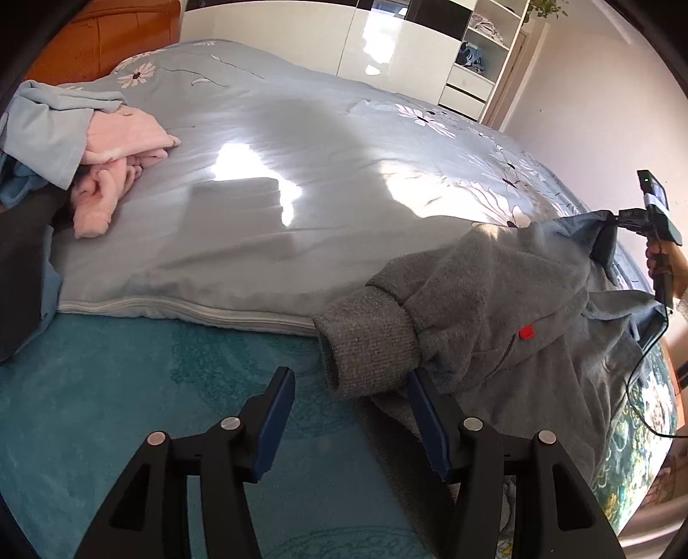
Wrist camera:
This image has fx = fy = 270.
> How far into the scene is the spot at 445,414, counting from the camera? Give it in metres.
0.080 metres
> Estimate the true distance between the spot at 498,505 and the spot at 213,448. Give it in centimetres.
7.7 centimetres
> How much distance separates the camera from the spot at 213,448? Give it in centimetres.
6.1 centimetres
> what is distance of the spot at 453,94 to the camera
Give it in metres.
1.261 metres
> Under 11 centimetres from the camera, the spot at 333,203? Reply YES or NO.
NO
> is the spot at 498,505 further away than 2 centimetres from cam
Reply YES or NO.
YES
